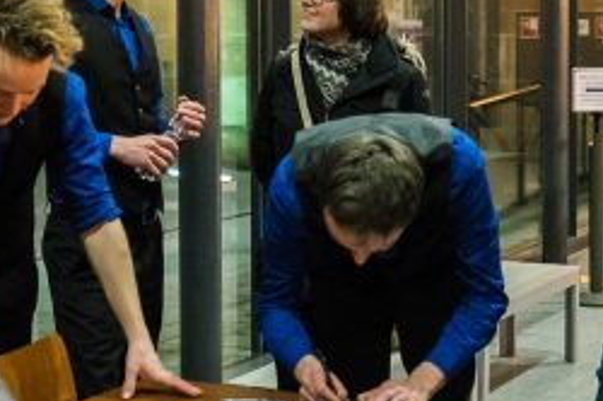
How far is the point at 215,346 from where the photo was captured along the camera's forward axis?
15.9 ft

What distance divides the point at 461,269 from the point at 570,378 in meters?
3.72

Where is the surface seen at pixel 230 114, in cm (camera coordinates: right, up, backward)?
(-30, 36, -670)

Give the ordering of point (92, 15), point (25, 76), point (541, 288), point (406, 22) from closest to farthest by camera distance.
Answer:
point (25, 76), point (92, 15), point (541, 288), point (406, 22)

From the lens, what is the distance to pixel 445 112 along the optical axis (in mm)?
8627

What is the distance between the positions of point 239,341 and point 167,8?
153cm

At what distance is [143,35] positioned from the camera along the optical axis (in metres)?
4.47

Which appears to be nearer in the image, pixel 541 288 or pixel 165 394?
pixel 165 394

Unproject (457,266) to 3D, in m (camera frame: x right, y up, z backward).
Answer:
(0.34, -0.15, -3.48)

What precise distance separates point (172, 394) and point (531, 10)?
6852mm

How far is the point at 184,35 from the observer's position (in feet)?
15.6

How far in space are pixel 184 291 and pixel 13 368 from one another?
5.07 ft

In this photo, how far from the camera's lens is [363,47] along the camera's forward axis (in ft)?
14.8

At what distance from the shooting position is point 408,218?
297cm

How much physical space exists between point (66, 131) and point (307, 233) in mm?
613

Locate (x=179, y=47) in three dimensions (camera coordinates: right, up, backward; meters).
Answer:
(-0.37, 0.47, -4.79)

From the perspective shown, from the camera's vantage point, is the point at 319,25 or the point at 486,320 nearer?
the point at 486,320

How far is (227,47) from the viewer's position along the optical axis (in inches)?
262

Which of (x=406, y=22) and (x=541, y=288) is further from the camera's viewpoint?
(x=406, y=22)

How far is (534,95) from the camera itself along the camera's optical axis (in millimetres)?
10285

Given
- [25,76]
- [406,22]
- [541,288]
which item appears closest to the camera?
[25,76]

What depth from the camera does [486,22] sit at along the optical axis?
9.21 metres

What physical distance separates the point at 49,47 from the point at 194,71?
5.31ft
